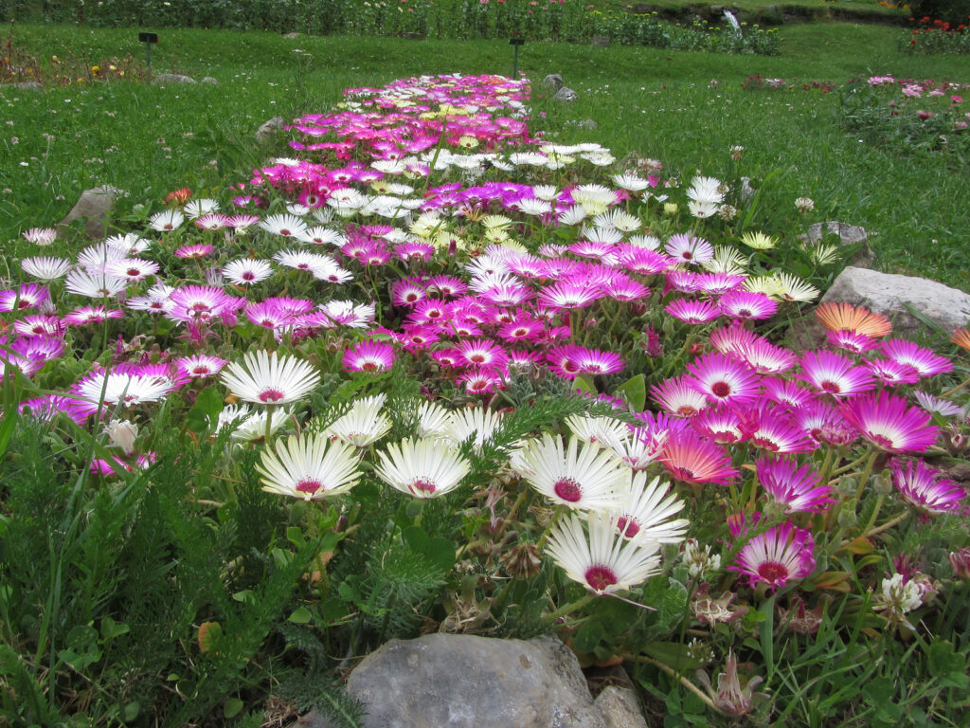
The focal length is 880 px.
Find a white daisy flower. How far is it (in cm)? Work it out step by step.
Pixel: (573, 473)
Endpoints: (513, 454), (625, 489)
Span in pixels = √((625 − 513)² + (489 − 454)²) = 117 px
Actual span ≈ 5.4 cm
Depth = focal length × actual span / span in pixels = 880 × 5.4 / 117 = 40.6 cm
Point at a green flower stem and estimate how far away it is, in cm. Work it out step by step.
Pixel: (677, 677)
Endpoints: (623, 655), (722, 712)
Span in pixels = √((722 − 623)² + (712 − 655)²) = 114 px
Actual span ≈ 5.1 cm
Depth = focal length × actual span / span in pixels = 880 × 5.1 / 114 = 39.4 cm
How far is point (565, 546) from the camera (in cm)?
38.0
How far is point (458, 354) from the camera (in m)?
0.643
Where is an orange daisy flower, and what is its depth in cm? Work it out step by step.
Pixel: (853, 319)
Endpoints: (815, 311), (891, 328)
Span in pixels = √((891 − 815)² + (328 − 311)²) = 78 px
Actual span ≈ 5.2 cm
Depth = focal length × actual span / span in pixels = 880 × 5.2 / 78 = 58.7 cm
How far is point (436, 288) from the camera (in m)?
0.758
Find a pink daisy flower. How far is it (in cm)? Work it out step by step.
Pixel: (889, 422)
Endpoints: (840, 404), (935, 439)
Span in pixels = √((935 − 840)² + (439 − 404)²) = 101 px
Actual span ≈ 5.2 cm
Depth = focal length × actual span / span in pixels = 880 × 5.2 / 101 = 45.3 cm
